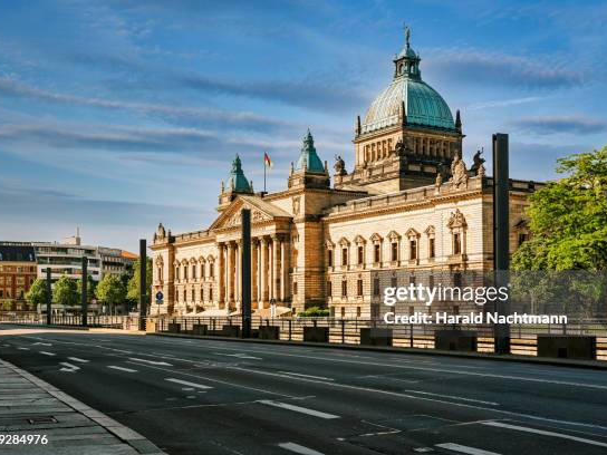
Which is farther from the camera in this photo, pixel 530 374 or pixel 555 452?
pixel 530 374

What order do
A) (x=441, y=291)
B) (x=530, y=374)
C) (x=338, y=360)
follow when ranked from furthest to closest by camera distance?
(x=441, y=291) → (x=338, y=360) → (x=530, y=374)

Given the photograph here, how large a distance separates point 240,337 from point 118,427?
4560cm

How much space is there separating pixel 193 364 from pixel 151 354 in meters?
7.87

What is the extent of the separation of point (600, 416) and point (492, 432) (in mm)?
2691

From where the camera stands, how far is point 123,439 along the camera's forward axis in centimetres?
1356

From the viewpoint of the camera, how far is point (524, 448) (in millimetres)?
12888

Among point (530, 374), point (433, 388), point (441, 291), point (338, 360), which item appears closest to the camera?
point (433, 388)

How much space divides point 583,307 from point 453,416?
37785 millimetres

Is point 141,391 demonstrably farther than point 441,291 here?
No

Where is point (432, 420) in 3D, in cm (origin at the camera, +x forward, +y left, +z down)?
(1585, -223, 334)

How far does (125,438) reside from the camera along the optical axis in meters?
13.6

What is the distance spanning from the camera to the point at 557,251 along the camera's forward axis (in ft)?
203

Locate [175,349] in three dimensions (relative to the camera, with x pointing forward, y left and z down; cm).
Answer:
(4391, 610, 584)

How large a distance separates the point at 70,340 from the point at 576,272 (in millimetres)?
31808

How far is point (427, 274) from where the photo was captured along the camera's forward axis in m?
39.1

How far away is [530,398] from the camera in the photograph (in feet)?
62.0

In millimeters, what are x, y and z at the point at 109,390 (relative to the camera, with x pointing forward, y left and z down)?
(22733, 4785, 4040)

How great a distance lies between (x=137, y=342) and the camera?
53935 millimetres

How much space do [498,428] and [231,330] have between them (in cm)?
4835

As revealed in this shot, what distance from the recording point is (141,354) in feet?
130

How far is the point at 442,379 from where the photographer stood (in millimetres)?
23775

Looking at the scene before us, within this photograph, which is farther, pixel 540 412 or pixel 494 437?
pixel 540 412
